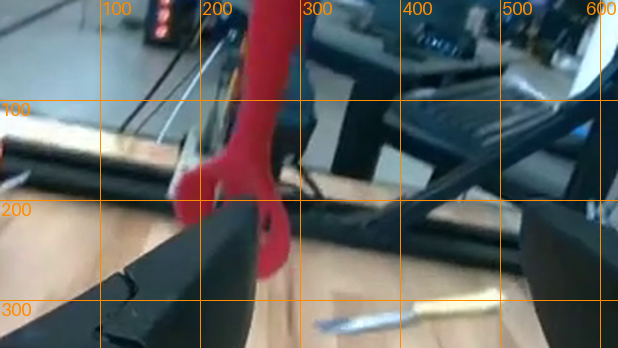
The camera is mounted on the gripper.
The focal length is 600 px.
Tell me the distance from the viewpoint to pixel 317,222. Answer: 64.6 centimeters.
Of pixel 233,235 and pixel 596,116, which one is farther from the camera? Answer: Pixel 596,116.
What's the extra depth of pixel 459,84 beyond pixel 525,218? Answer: 94.8 centimeters.
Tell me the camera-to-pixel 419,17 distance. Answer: 107.8 centimeters.
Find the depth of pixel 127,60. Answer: 373.9 centimeters.
